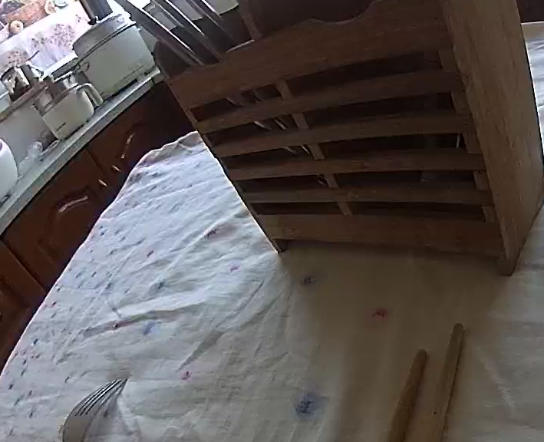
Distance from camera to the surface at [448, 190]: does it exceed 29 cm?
No.
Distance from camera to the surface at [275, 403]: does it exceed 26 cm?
No.
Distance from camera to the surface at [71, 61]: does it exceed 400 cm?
No.
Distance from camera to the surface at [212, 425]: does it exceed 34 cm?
No.
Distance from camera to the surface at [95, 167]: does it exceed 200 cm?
No.
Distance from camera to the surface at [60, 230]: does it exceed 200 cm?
No.
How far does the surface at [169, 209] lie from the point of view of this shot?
43.3 cm.
